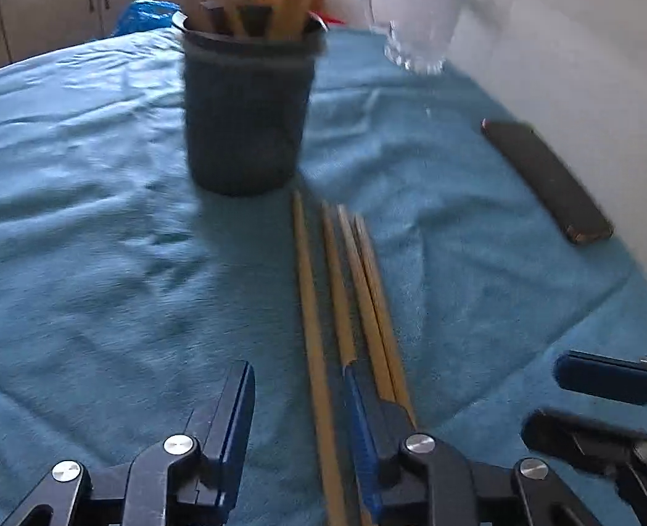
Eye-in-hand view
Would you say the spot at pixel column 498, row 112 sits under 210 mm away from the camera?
no

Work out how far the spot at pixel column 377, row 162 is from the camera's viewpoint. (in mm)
around 274 mm

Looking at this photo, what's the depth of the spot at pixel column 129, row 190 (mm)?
around 214 mm

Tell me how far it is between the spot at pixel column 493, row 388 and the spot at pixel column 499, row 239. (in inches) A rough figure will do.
around 5 in

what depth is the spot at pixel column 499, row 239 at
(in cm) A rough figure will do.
around 25 cm

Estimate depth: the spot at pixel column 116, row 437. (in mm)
around 131 mm

